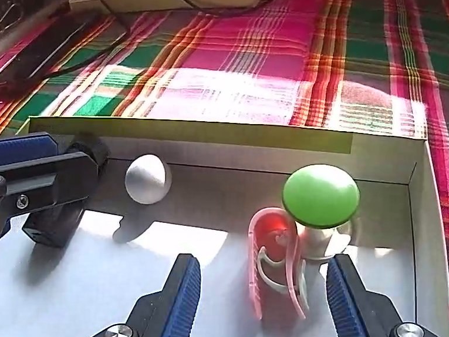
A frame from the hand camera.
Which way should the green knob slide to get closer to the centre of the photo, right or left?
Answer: left
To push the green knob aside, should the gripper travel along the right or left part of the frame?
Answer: right
